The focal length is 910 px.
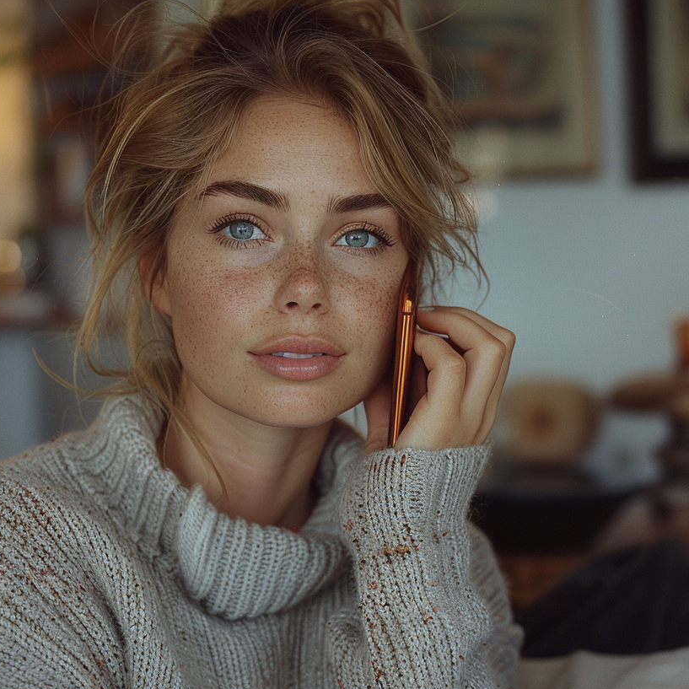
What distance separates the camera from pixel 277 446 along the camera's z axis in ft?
3.08

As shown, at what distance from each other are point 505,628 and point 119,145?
64cm

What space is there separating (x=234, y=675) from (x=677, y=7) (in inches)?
116

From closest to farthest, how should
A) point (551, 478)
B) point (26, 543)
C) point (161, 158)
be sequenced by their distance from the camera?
1. point (26, 543)
2. point (161, 158)
3. point (551, 478)

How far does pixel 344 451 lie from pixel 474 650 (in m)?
0.28

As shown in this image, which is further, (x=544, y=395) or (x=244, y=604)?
(x=544, y=395)

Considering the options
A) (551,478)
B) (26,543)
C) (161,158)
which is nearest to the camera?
(26,543)

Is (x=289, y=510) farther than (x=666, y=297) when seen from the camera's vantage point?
No

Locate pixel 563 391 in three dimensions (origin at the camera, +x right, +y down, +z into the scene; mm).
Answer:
(717, 155, 2991)

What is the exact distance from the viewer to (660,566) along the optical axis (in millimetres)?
1377

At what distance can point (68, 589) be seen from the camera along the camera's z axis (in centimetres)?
73

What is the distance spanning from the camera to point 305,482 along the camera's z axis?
1009 millimetres

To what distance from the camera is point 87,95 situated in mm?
885

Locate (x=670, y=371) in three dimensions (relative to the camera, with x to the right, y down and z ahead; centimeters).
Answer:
(101, 8, 283)

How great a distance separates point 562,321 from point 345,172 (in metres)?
2.30

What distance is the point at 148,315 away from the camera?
97 centimetres

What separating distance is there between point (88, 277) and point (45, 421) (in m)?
0.56

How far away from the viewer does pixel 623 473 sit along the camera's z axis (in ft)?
9.95

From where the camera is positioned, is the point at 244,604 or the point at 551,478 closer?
the point at 244,604

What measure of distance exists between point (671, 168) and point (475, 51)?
2.66 ft

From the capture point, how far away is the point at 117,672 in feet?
2.43

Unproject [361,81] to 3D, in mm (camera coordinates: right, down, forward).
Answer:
(16, -247, 854)

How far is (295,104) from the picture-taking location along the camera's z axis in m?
0.85
